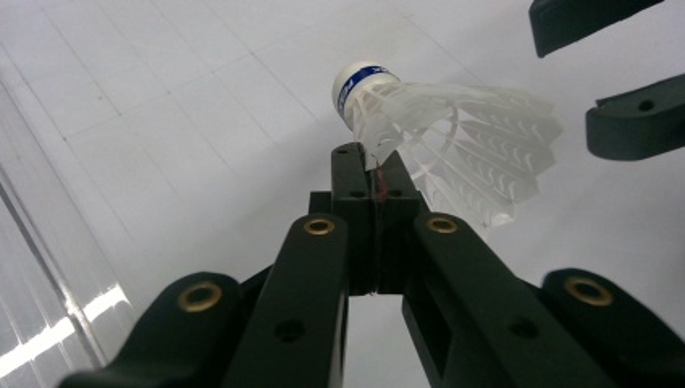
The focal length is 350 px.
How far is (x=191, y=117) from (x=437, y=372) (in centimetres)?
19.3

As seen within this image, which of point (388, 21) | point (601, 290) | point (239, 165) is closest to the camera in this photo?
point (601, 290)

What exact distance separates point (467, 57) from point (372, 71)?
0.181 meters

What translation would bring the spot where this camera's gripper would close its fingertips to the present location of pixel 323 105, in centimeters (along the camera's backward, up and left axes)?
(-11.7, 5.2, 1.7)

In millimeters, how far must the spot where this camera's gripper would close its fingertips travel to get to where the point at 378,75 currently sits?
37

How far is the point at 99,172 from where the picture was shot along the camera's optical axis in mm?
184

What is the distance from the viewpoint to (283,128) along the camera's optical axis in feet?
0.697

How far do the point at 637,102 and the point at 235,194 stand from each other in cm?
16.9

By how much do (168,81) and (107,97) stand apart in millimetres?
35

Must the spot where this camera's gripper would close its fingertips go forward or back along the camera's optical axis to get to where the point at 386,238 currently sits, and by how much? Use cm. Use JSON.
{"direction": "back", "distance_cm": 2.3}

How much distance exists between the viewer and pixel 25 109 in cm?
19.3

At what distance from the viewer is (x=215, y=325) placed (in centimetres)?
5.4

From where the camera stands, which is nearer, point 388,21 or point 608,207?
point 608,207

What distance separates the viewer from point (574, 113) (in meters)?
0.255

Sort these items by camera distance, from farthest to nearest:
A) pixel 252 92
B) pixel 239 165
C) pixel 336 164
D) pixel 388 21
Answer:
pixel 388 21
pixel 252 92
pixel 239 165
pixel 336 164

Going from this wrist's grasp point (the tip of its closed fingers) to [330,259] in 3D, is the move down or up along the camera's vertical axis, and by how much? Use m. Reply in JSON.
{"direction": "down", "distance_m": 0.017}

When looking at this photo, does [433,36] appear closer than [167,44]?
No

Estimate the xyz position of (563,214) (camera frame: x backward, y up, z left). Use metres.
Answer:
(-0.215, -0.012, -0.136)

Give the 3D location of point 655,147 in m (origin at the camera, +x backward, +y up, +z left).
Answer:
(-0.097, 0.013, -0.087)

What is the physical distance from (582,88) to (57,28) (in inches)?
14.56

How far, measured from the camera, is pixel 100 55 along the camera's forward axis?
0.216 meters

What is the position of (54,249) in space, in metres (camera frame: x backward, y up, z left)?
(-0.164, -0.026, 0.136)

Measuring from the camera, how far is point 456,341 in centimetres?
5.9

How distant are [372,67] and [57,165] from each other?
0.568 ft

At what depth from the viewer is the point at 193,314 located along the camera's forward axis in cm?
5.6

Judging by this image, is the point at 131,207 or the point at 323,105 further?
the point at 323,105

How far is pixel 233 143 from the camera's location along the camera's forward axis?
0.203 metres
